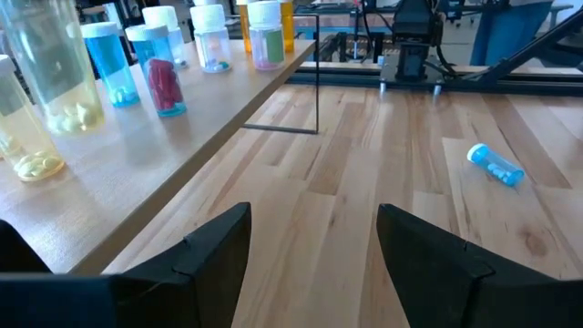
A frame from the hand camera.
[request] So, are my fingers currently left of the pale yellow bottle at column 29, row 153?
A) Yes
B) No
[reply] B) No
[request] As pictured, are the gripper fingers to the right or the left of the translucent blue bottle at column 100, row 32?
A) right
B) left
[reply] A) right
[request] which way does the translucent blue bottle at column 100, row 32 move in the image to get to the pale yellow bottle at column 29, row 153, up or down?
A) up
B) down
[reply] B) down
